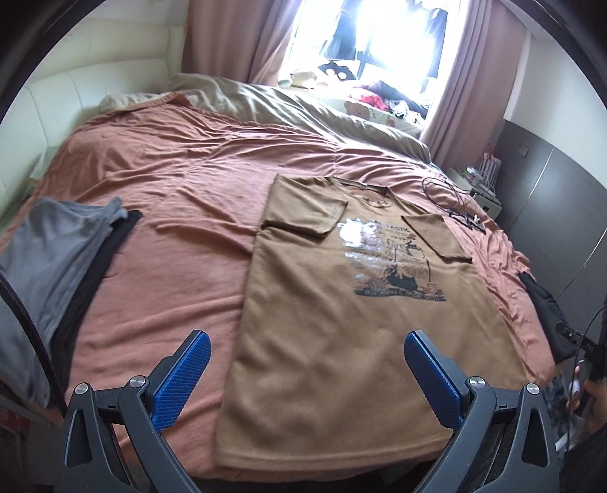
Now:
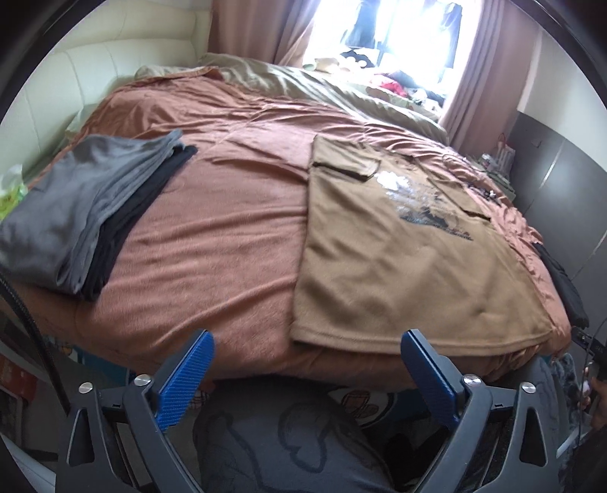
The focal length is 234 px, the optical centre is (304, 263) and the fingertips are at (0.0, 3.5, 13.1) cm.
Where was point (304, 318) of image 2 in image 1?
[226, 444]
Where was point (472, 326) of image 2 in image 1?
[421, 423]
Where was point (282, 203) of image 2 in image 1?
[219, 290]
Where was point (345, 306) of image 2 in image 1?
[268, 429]
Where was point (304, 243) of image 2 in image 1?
[233, 351]
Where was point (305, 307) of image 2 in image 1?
[227, 433]
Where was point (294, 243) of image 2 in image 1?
[224, 350]
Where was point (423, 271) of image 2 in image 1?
[370, 369]
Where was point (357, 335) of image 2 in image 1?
[279, 456]
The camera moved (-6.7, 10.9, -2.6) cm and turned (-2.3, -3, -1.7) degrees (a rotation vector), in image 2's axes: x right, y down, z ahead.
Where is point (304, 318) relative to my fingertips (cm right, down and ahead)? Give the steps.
Match in image 1: (226, 444)
Lens distortion: too large to triangulate
Depth ≈ 19.0 cm
Right of the camera ≈ 0.1 cm
Down from the camera ≈ 4.6 cm
Offset = (right, down, depth) − fingertips = (0.1, 4.6, 19.0) − (0.0, 3.5, 13.1) = (0.1, 1.1, 5.9) cm
If I closed now, would that point be between the fingertips? no
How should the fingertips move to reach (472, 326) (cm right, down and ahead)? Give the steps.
Match in image 1: (421, 423)
Lens distortion: too large to triangulate
Depth ≈ 23.0 cm
Right of the camera ≈ 21.2 cm
Down from the camera ≈ 8.0 cm
Offset = (right, down, depth) − fingertips = (21.2, 8.0, 23.0) − (0.0, 3.5, 13.1) = (21.2, 4.5, 9.9) cm
If I closed now, would that point be between the fingertips? no
